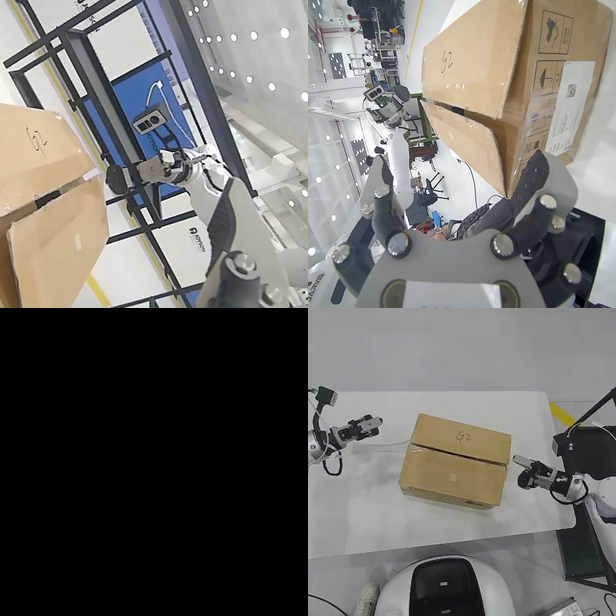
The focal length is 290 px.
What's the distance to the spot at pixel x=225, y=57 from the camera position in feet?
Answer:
roughly 23 feet
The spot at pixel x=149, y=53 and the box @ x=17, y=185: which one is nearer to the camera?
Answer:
the box @ x=17, y=185
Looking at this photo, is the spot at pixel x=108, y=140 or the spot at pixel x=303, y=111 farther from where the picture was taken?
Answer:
the spot at pixel x=303, y=111
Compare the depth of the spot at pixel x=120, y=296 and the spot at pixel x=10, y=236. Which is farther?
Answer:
the spot at pixel x=120, y=296
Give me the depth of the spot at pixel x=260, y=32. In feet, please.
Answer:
roughly 21 feet
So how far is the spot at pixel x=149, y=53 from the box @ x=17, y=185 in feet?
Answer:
roughly 10 feet
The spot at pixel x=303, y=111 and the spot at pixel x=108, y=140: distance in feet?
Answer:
roughly 16 feet
